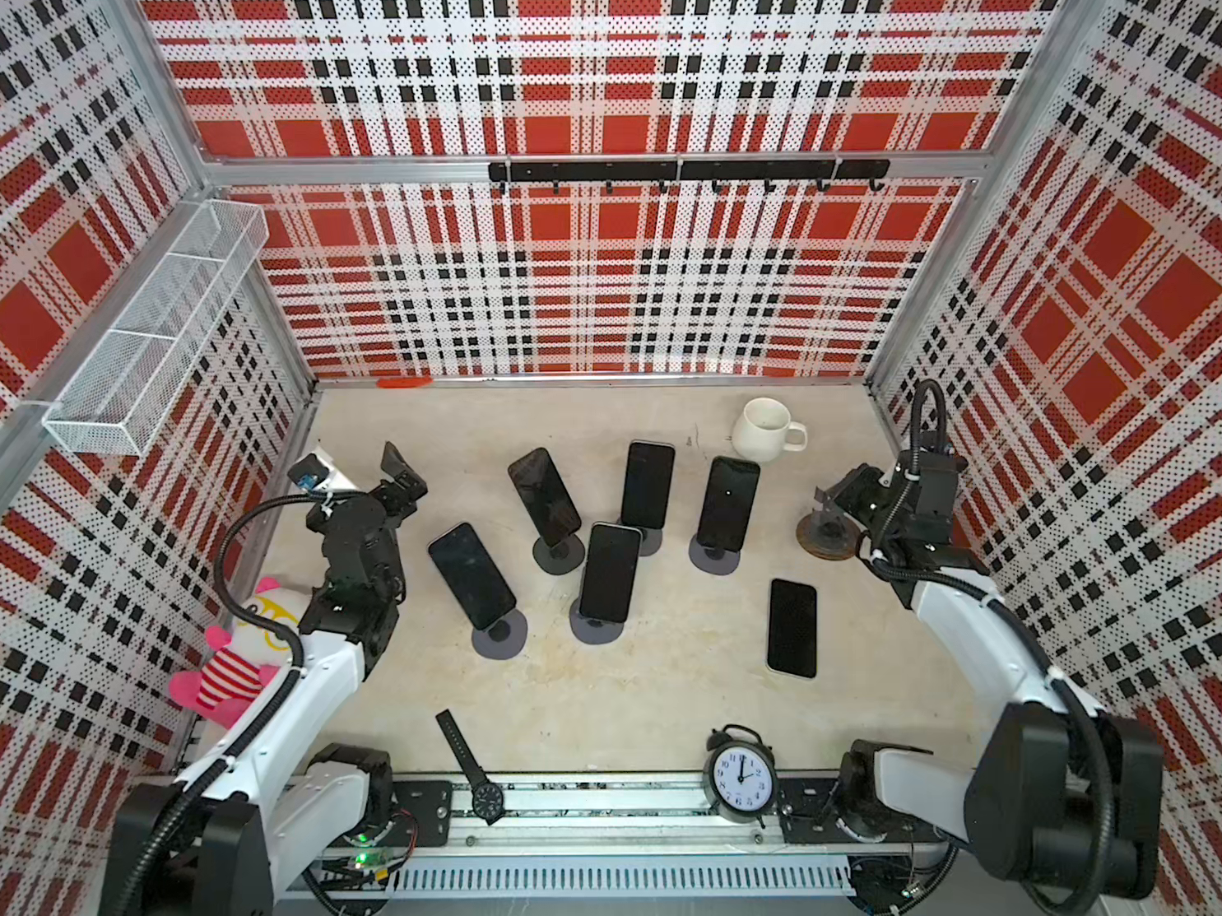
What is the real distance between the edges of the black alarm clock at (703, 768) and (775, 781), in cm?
9.1
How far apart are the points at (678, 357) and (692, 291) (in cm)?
17.3
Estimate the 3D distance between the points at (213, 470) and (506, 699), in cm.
58.9
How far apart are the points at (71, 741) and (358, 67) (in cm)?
90.3
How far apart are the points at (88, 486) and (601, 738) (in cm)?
71.2
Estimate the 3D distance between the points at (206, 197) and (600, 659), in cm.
89.6
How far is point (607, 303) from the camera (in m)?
1.155
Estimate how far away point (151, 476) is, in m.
0.822
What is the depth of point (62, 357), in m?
0.671
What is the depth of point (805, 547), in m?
0.916
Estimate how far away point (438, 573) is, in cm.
82.0
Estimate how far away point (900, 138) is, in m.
0.899
